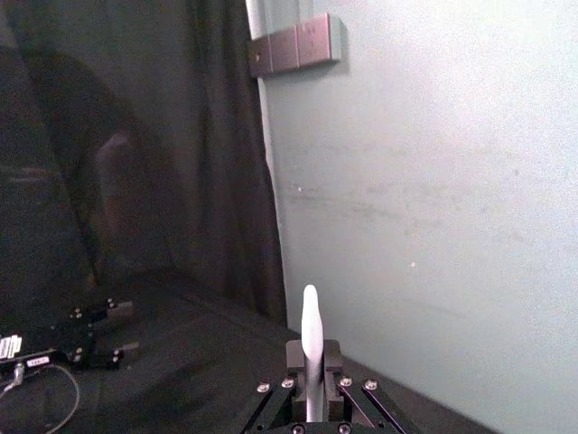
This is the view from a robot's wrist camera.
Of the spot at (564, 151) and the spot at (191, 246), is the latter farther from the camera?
yes
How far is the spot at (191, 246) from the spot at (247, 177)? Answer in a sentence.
I get 250 mm.
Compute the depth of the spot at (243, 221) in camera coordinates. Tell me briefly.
Maybe 1017 mm.
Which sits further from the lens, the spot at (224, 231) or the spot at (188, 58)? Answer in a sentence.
It's the spot at (224, 231).
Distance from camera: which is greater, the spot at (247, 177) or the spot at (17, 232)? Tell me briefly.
Farther: the spot at (247, 177)
